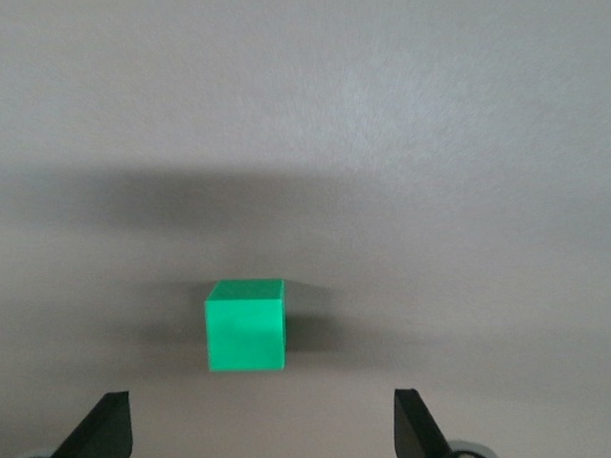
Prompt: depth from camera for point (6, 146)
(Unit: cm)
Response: 22.0 cm

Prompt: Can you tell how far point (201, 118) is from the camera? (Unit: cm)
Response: 21.8 cm

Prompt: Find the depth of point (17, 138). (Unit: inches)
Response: 8.6 in

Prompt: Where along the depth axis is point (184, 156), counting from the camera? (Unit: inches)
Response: 8.7 in

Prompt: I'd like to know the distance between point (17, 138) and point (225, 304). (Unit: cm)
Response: 13.6 cm

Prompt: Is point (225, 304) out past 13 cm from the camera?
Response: Yes

